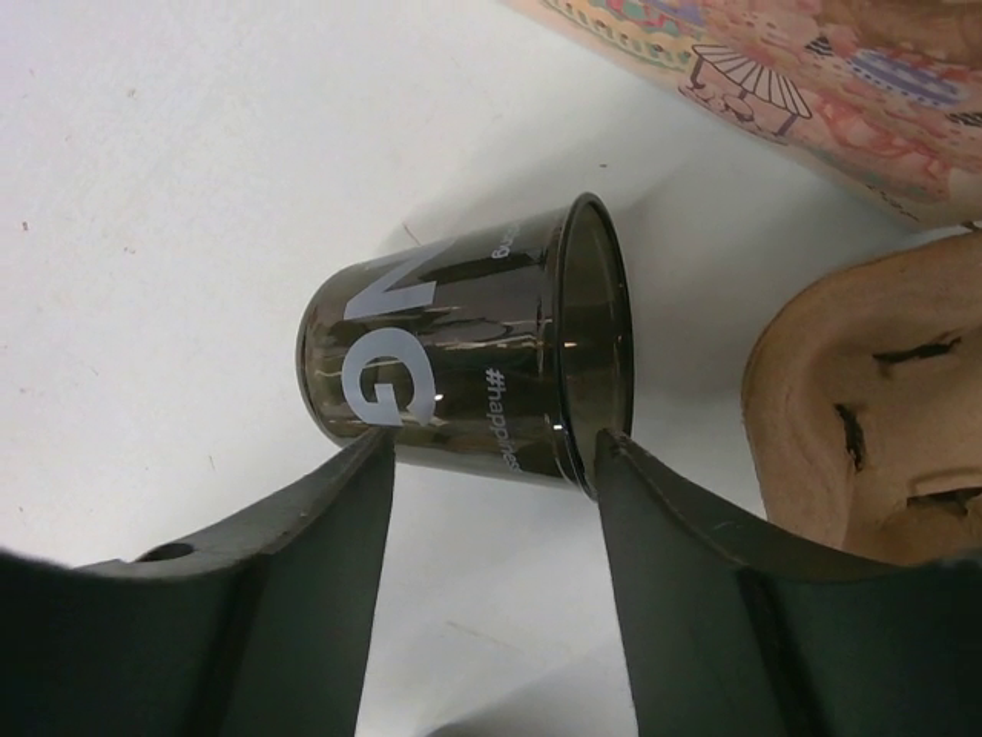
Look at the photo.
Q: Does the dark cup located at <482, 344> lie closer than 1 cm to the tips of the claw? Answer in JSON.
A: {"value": false}
